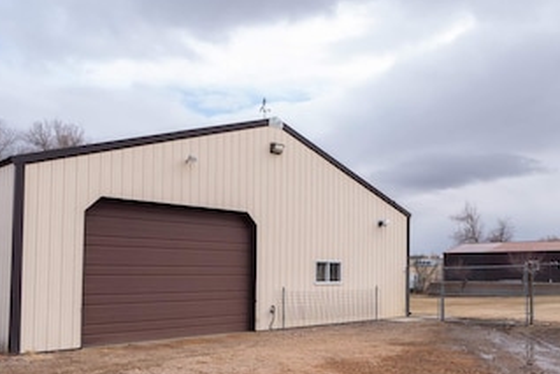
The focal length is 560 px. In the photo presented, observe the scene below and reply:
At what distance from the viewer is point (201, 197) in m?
14.0

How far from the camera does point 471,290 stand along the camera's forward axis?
120 feet

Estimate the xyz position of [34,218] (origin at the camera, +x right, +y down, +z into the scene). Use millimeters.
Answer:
(-4509, 657, 11324)

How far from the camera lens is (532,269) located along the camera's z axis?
15.6 meters

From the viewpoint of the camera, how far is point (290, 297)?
15689mm

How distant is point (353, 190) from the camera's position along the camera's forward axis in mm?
18124

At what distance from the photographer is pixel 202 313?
45.9ft

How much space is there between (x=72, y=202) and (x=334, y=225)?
7.87 metres

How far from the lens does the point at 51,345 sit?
11.3 m

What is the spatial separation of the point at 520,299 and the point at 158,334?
24811 millimetres

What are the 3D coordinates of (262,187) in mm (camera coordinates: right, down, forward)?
(-414, 44, 15359)

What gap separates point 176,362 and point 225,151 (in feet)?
20.5

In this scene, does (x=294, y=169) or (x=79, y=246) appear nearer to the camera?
(x=79, y=246)

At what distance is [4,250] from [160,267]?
318cm

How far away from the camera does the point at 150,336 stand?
13.0m

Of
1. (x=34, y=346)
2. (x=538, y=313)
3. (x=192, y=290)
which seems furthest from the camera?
(x=538, y=313)

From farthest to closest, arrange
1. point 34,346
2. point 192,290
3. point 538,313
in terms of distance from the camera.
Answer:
point 538,313 → point 192,290 → point 34,346

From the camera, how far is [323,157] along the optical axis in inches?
678

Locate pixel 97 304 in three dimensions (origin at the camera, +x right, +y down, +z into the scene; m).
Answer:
(-3.75, 2.50, 12.23)

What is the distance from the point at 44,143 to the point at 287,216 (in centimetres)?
3868

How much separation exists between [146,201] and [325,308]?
21.3 ft

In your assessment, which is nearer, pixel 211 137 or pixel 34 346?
pixel 34 346

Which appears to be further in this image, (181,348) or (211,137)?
(211,137)
